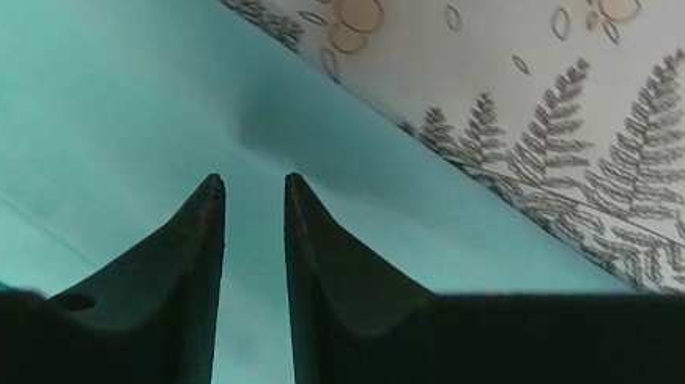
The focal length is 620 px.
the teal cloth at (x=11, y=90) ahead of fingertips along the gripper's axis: 3.5 cm.
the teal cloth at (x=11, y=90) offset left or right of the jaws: 6.9 cm left.
